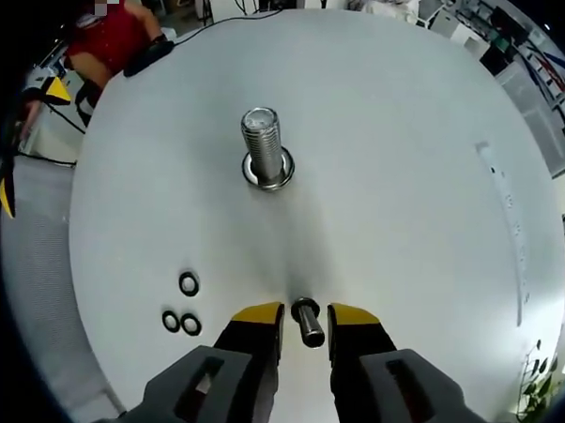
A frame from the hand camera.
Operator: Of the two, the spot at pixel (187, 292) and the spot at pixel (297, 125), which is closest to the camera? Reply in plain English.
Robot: Depth-wise, of the spot at pixel (187, 292) and the spot at pixel (297, 125), the nearer is the spot at pixel (187, 292).
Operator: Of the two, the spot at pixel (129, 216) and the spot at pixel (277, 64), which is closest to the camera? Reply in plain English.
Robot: Depth-wise, of the spot at pixel (129, 216) and the spot at pixel (277, 64), the nearer is the spot at pixel (129, 216).
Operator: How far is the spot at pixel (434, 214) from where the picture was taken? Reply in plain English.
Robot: The camera is separated from the spot at pixel (434, 214) by 141 millimeters.
